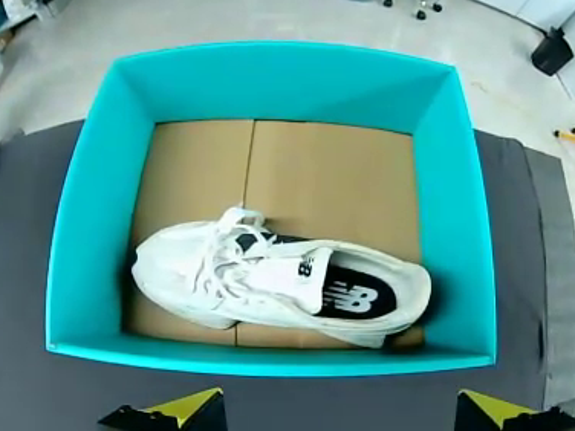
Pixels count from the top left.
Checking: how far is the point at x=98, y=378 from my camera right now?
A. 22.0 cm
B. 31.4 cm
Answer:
B. 31.4 cm
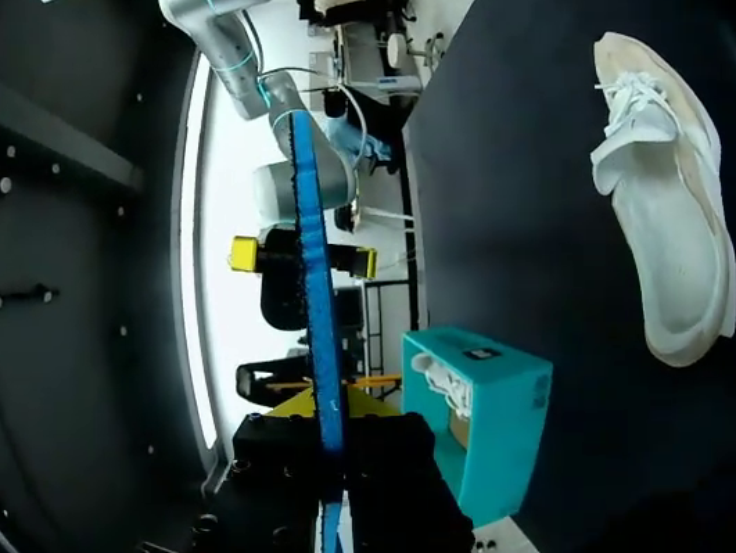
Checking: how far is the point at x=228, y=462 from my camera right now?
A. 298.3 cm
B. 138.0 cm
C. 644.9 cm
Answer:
A. 298.3 cm
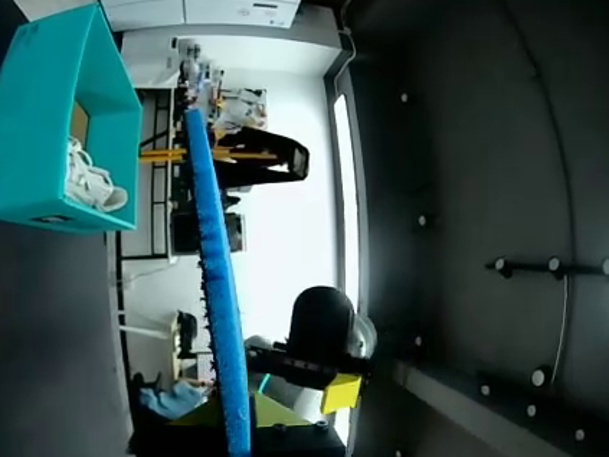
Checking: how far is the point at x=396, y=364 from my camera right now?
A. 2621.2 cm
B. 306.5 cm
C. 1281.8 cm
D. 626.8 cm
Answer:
B. 306.5 cm
